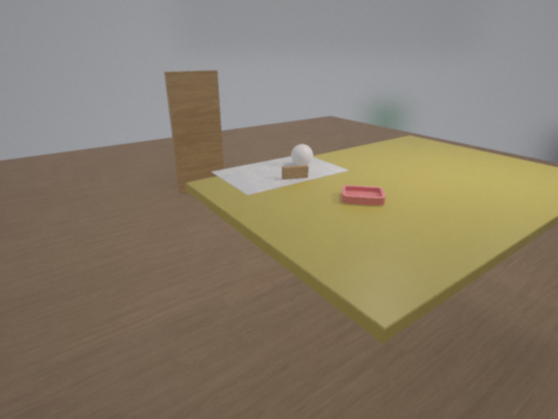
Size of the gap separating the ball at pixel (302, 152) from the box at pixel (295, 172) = 7.1 centimeters
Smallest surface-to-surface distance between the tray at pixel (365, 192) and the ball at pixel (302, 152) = 22.1 centimeters
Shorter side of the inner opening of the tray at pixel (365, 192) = 6.6 centimeters
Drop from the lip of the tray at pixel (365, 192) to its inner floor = 1.2 centimeters
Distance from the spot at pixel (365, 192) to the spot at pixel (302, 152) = 27.8 centimeters
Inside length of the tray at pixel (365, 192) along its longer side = 9.3 centimeters
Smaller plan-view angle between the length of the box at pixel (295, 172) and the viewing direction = 78 degrees
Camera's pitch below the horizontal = 25 degrees
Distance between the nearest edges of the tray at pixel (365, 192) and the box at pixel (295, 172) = 14.5 centimeters
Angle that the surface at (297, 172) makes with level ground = 90 degrees
